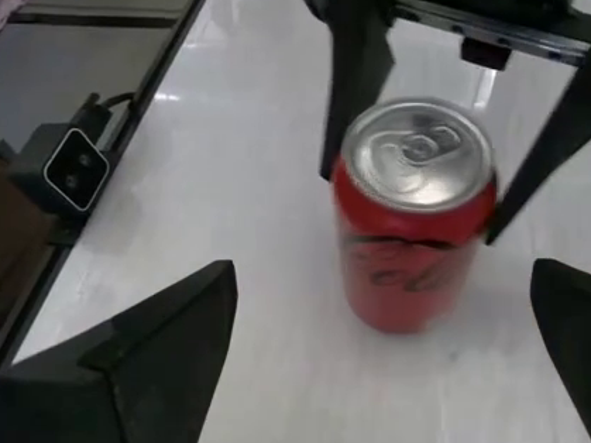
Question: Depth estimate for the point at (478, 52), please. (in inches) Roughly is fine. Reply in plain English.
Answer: The estimated depth of the point at (478, 52) from the camera is 7 inches.

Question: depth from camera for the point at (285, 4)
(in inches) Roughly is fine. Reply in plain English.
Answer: Judging by eye, the point at (285, 4) is 17 inches from the camera.

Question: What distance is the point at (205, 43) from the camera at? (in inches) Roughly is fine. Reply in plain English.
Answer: The z-distance from the camera to the point at (205, 43) is 17 inches.

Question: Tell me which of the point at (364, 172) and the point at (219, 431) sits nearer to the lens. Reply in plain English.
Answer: Between the point at (364, 172) and the point at (219, 431), the one that comes first in depth is the point at (364, 172).

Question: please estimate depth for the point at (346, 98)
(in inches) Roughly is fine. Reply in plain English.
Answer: The range from the camera to the point at (346, 98) is 7 inches.

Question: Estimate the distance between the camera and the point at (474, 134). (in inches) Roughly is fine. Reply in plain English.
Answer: From the lens, the point at (474, 134) is about 7 inches away.

